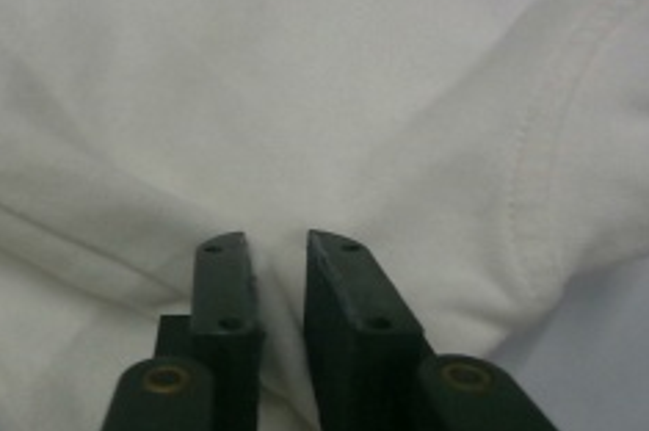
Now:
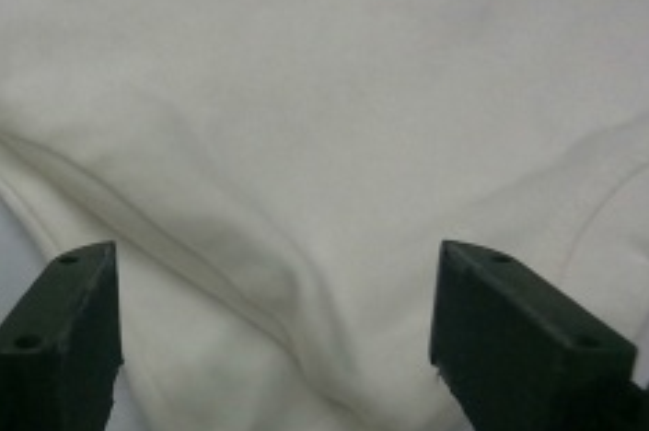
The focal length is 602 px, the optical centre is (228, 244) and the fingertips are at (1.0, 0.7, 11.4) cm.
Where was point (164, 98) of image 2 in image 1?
[7, 53]
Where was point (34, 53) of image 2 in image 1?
out of view
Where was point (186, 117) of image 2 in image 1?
[42, 76]
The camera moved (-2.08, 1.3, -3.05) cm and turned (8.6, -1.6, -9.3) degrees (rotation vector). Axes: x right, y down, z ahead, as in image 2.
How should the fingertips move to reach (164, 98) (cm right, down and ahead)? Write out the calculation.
Match in image 1: (7, 53)
Lens distortion: small
With the camera's turn undone = (7, 53) rotated by (-8.6, 1.6, 9.3) degrees = (59, 120)
Shift in x = 59 - 164 = -105 px
Pixels from centre = 59 - 228 = -169 px
Depth = (focal length * move right - pixels from centre * move ahead) / shift = (602 * (-2.08) - (-169) * (-3.05)) / (-105) = (-1252.16 - 515.45) / (-105) = -1767.61 / (-105) = 16.8 cm
Right of the camera = (x - centre x) * depth / focal length = (164 - 228) * 16.8 / 602 = -1.8 cm
Down from the camera = (y - centre y) * depth / focal length = (98 - 244) * 16.8 / 602 = -4.1 cm
From the fingertips = (right, down, depth) - fingertips = (-1.8, -4.1, 16.8) - (1.0, 0.7, 11.4) = (-2.8, -4.8, 5.4) cm
Between the fingers? no
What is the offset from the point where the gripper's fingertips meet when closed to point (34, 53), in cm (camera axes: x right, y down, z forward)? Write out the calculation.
Match in image 1: out of view, so can't triangulate
Depth by eye ≈ 15.8 cm
Right of the camera = (x - centre x) * depth / focal length = (34 - 228) * 15.8 / 602 = -5.1 cm
Down from the camera = (y - centre y) * depth / focal length = (53 - 244) * 15.8 / 602 = -5.0 cm
From the fingertips = (right, down, depth) - fingertips = (-5.1, -5.0, 15.8) - (1.0, 0.7, 11.4) = (-6.1, -5.7, 4.4) cm
Between the fingers? no
